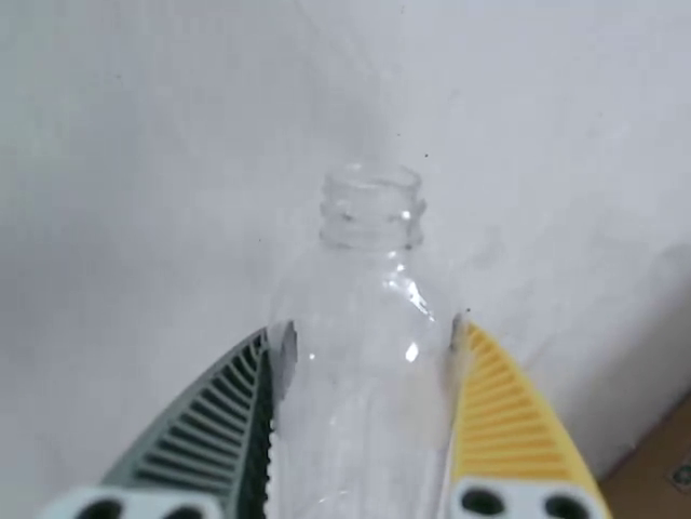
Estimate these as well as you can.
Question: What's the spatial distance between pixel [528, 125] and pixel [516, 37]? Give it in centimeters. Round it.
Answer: 3 centimeters.

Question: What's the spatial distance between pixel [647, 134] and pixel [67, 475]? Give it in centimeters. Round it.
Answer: 24 centimeters.

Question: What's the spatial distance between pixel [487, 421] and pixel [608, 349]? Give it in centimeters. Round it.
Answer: 11 centimeters.

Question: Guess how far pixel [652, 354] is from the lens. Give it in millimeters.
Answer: 191 millimeters.

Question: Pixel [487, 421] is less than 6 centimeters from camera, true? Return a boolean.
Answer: False

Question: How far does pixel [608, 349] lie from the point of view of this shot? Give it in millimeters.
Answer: 189 millimeters.

